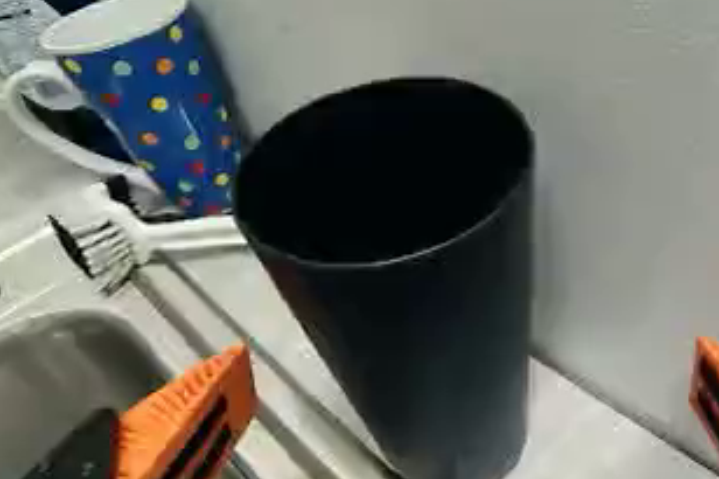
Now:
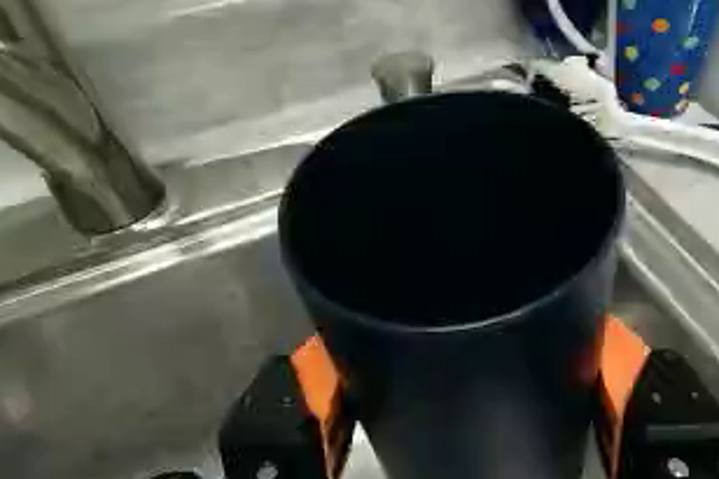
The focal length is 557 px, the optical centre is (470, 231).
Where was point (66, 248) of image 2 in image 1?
out of view
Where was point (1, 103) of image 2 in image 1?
out of view
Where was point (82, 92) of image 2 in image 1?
out of view
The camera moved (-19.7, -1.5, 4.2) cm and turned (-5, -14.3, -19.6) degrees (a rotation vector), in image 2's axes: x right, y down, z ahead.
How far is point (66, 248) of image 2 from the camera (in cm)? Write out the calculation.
Match in image 1: out of view, so can't triangulate
Depth by eye ≈ 32.8 cm
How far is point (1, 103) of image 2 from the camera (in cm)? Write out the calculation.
Match in image 1: out of view, so can't triangulate
Depth by eye ≈ 22.9 cm
